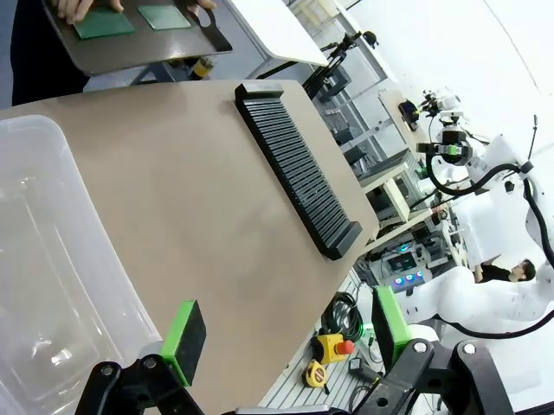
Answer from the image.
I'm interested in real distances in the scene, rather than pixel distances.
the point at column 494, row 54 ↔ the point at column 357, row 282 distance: 341.7 cm
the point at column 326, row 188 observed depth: 86.6 cm
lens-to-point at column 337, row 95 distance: 375.8 cm
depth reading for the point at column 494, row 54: 266.9 cm
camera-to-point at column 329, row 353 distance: 77.0 cm
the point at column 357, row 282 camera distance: 113.4 cm
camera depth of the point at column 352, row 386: 87.2 cm
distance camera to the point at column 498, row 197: 283.9 cm
